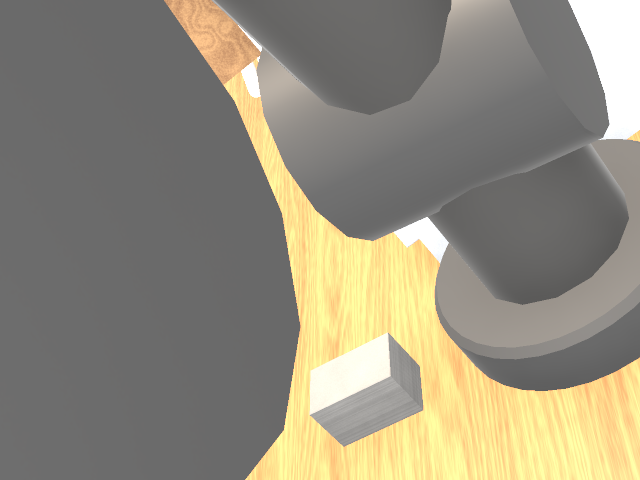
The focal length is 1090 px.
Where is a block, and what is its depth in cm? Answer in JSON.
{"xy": [365, 390], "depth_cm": 56.8}
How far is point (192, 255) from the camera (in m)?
0.185
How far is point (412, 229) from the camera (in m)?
0.625
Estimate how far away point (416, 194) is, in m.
0.474
